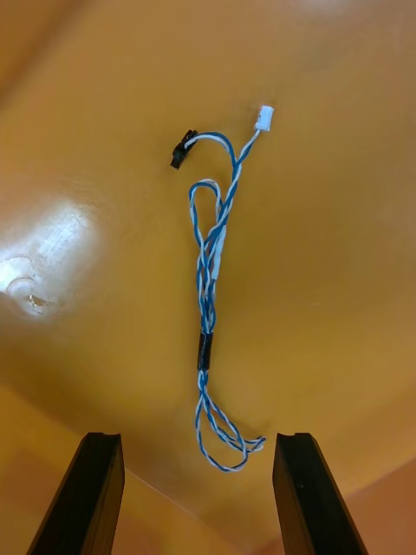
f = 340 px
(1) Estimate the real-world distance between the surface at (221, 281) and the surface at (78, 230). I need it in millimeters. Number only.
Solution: 63
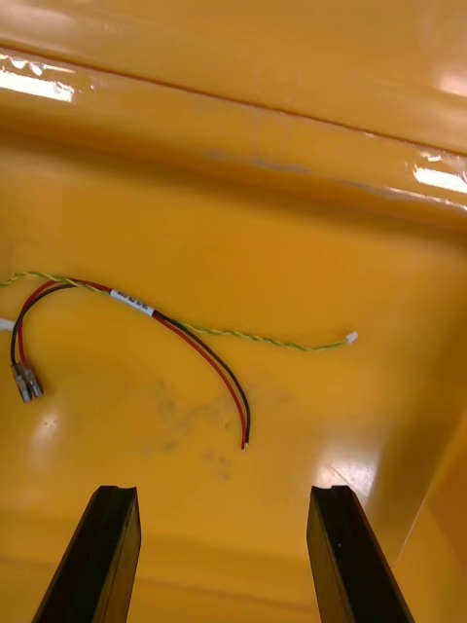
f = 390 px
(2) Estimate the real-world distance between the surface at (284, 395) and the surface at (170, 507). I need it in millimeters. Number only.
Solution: 104
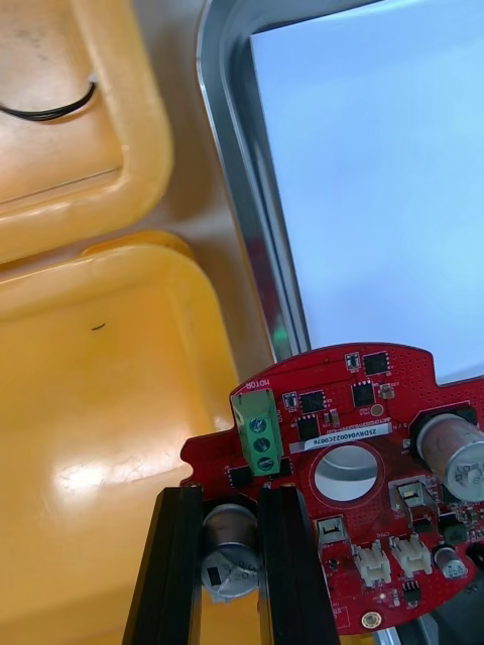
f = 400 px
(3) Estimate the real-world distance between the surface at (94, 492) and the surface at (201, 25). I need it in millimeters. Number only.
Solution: 256
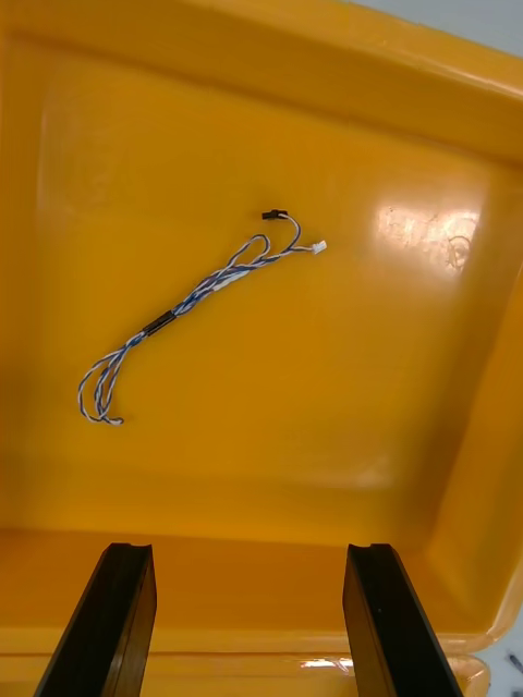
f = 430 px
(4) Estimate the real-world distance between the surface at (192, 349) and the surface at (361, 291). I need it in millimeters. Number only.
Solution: 106
